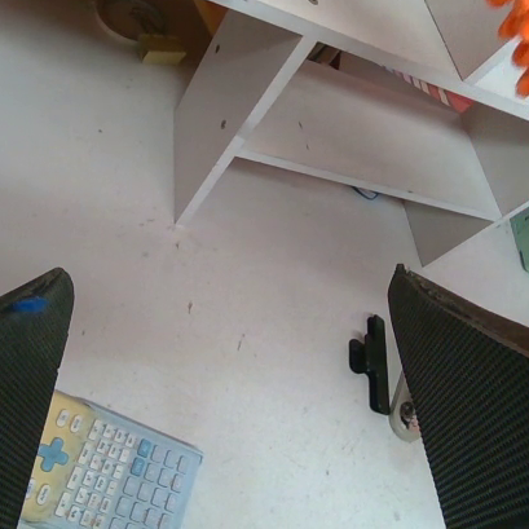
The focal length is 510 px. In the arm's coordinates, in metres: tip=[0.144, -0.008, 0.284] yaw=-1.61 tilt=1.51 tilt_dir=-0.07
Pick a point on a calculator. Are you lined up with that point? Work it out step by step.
Calculator: pixel (107, 471)
Where the gripper would land if it went straight down: (69, 451)
Gap right in the image ~ 0.028 m
Gap up in the image ~ -0.011 m
Image right, in the arm's axes = (cos(yaw), sin(yaw)) = (cos(-1.61), sin(-1.61)) = (-0.039, -0.999)
Image up, in the arm's axes = (-sin(yaw), cos(yaw)) = (0.999, -0.039)
Move = gap right * image right + gap up * image up = 0.028 * (-0.039, -0.999) + (-0.011) * (0.999, -0.039) = (-0.012, -0.028) m
Target = tip + move = (0.144, -0.008) + (-0.012, -0.028) = (0.132, -0.036) m
Distance to move = sqrt((-0.012)**2 + (-0.028)**2) = 0.030 m
Lined up (within 0.02 m)? 0.030 >= 0.02, so no
